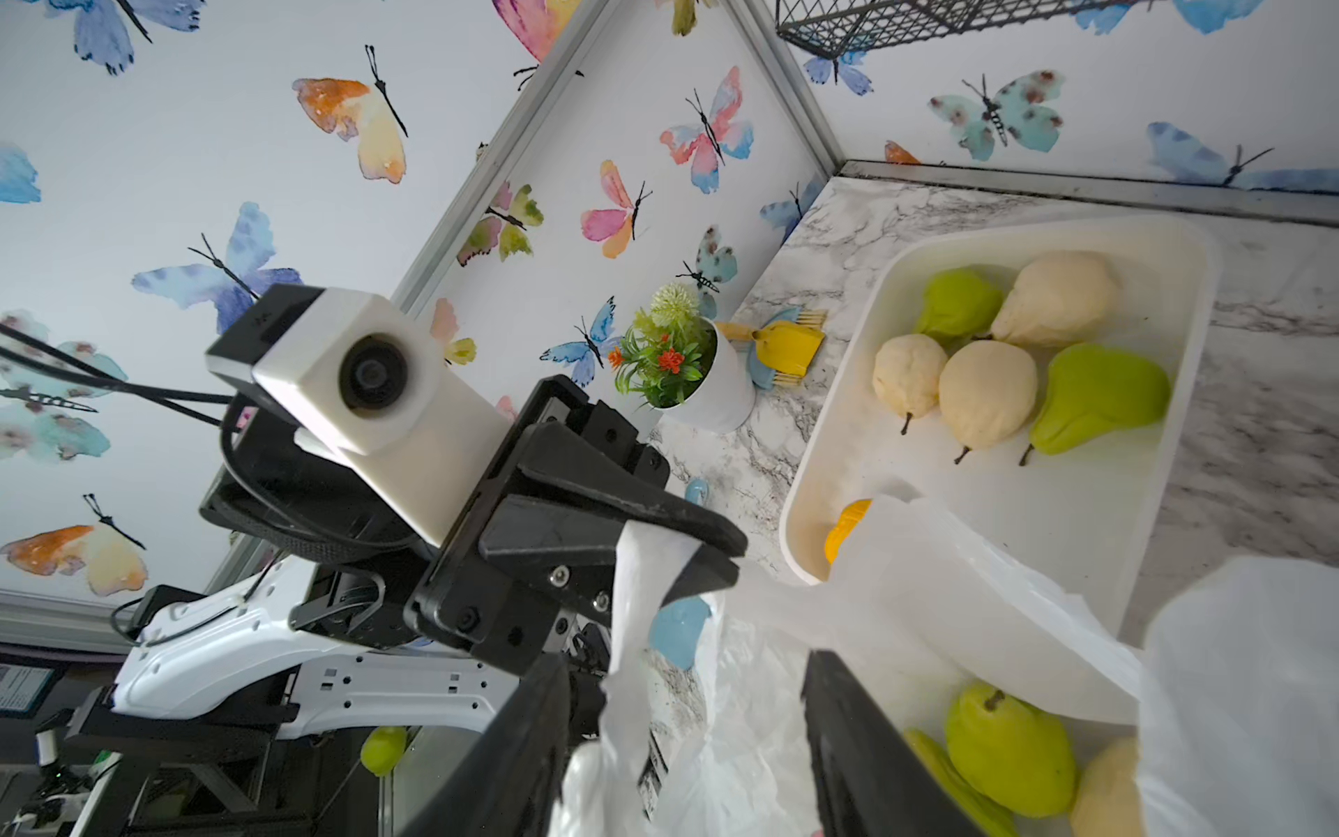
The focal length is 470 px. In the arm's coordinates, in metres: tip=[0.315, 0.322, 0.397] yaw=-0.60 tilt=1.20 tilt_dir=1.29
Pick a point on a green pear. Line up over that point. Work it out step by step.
Green pear: pixel (1011, 747)
Where the gripper would land: (986, 750)
Error right in the image ≈ 0.014 m
Error up in the image ≈ 0.001 m
Image right, in the arm's axes = (cos(yaw), sin(yaw)) = (cos(-0.60), sin(-0.60)) = (0.825, -0.565)
Image up, in the arm's axes = (-sin(yaw), cos(yaw)) = (0.565, 0.825)
Move = error right × image right + error up × image up = 0.014 × (0.825, -0.565) + 0.001 × (0.565, 0.825) = (0.012, -0.007) m
New position = tip + move = (0.315, 0.322) + (0.012, -0.007) = (0.327, 0.315) m
Length of the move = √(0.012² + (-0.007)²) = 0.014 m
Lined up before the move (within 0.02 m)? 0.014 < 0.02, so yes
